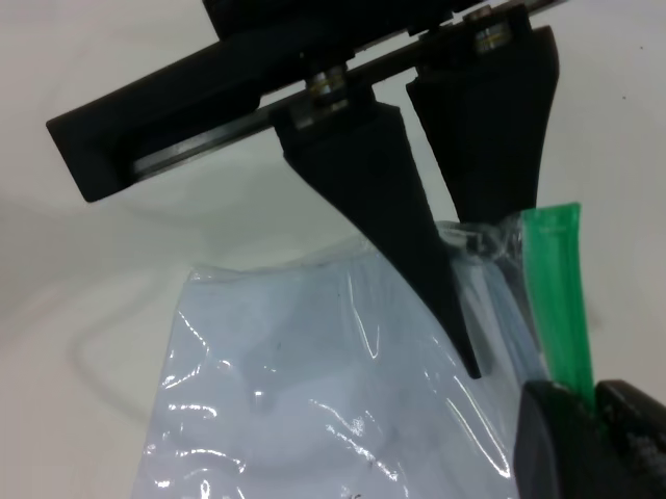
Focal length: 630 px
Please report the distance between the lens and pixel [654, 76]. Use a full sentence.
In this image, the depth of pixel [654, 76] is roughly 34.9cm.

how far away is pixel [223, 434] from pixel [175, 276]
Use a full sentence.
The straight-line distance between pixel [175, 276] and pixel [223, 434] is 9.5cm.

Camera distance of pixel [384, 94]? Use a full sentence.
From where the picture was taken, pixel [384, 94] is about 38.2cm away.

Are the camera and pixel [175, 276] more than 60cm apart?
No.

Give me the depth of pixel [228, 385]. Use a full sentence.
The image puts pixel [228, 385] at a depth of 26.1cm.

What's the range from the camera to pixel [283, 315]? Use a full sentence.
The distance from the camera to pixel [283, 315] is 27.6cm.

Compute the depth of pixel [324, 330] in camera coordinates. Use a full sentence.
Pixel [324, 330] lies at roughly 27.0cm from the camera.

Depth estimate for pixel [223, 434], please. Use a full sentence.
Pixel [223, 434] has a depth from the camera of 25.0cm.

